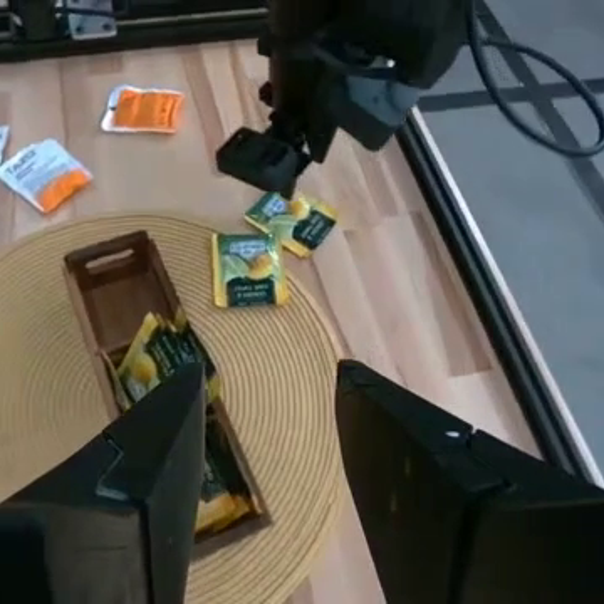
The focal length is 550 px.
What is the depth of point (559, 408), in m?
0.45
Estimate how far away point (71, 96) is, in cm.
59.8
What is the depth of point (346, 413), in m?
0.10
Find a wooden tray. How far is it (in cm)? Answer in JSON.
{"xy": [118, 279], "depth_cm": 47.7}
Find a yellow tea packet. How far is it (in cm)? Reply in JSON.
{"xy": [249, 267], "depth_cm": 50.2}
